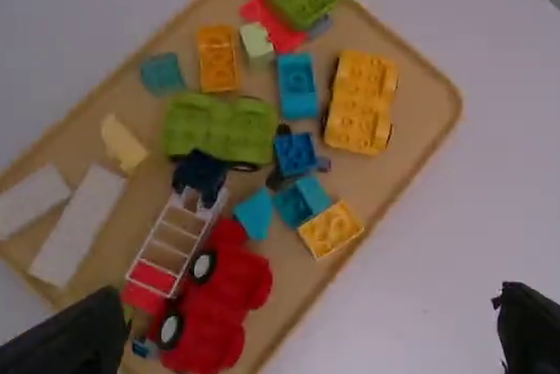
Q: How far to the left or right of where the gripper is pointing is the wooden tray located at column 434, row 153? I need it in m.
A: Right by 0.117 m.
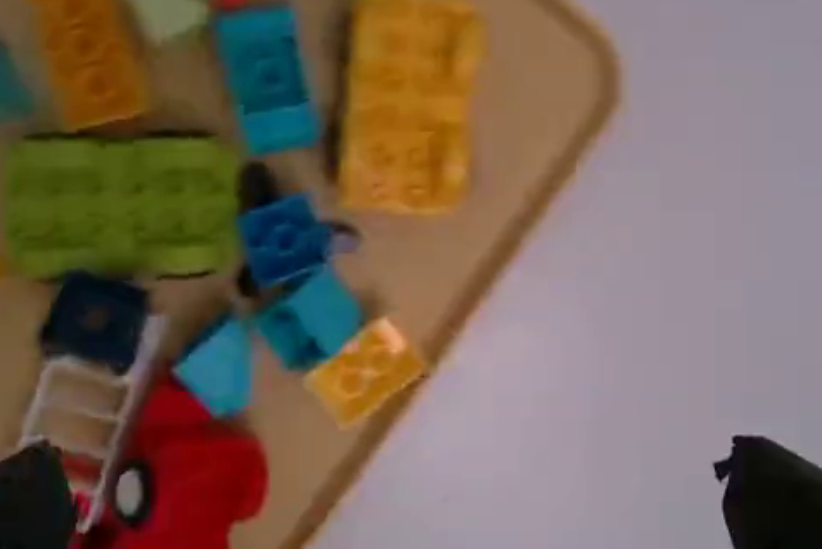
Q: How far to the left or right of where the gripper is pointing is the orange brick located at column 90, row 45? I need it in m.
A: Left by 0.126 m.
